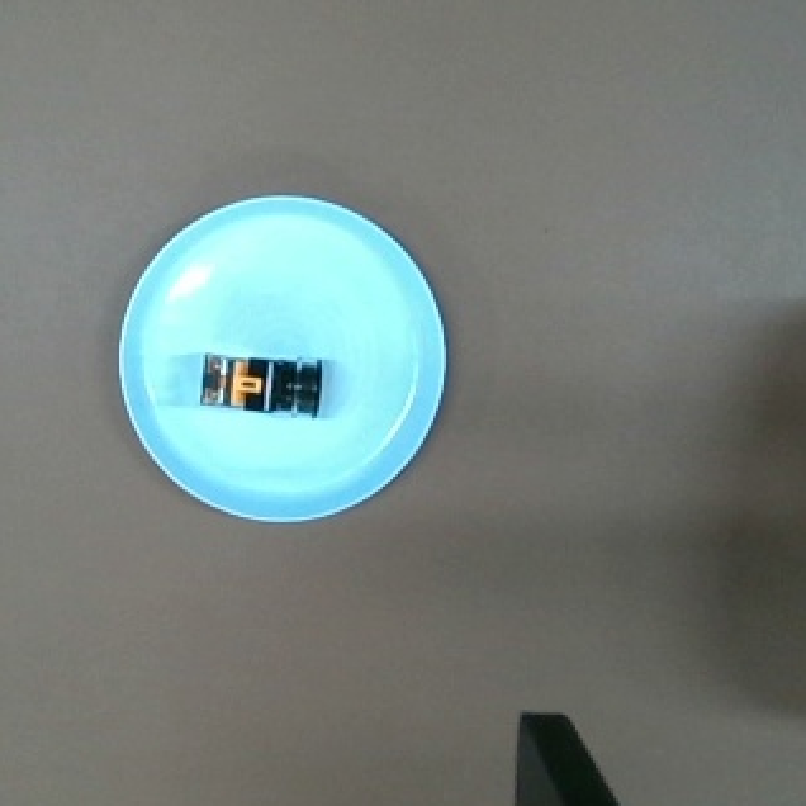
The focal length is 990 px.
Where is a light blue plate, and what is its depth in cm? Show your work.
Pixel: (277, 277)
Opposite edges: (120, 359), (444, 359)
Size in pixels = 444 - 120 = 324 px
Physical size ≈ 18.8 cm
Depth = focal length · physical size / size in pixels = 990 · 18.8 / 324 = 57.4 cm
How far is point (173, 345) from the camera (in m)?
0.576
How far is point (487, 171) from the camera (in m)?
0.574
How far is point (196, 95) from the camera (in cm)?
56.9
